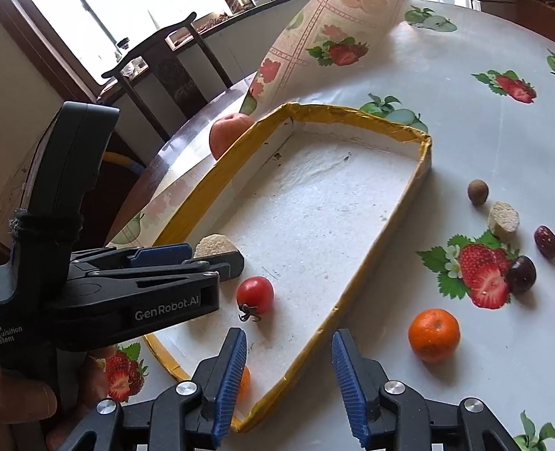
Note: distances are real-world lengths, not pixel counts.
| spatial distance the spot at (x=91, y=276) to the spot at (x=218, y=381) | 77 mm. |
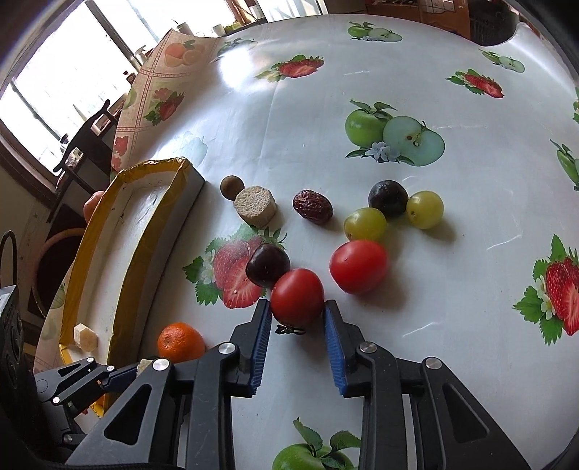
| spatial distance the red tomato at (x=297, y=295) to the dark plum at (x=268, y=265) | 35 mm. |
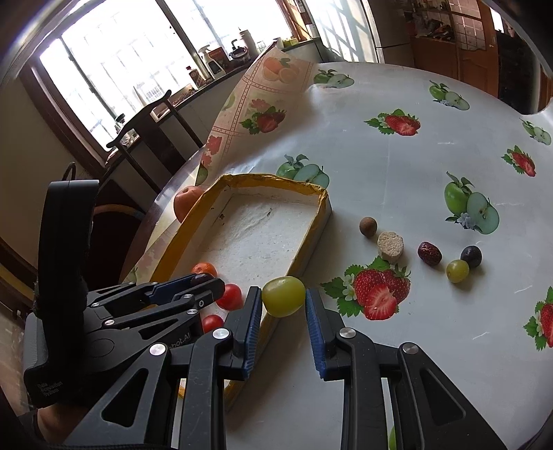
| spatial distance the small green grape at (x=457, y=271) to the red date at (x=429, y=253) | 38 mm. |
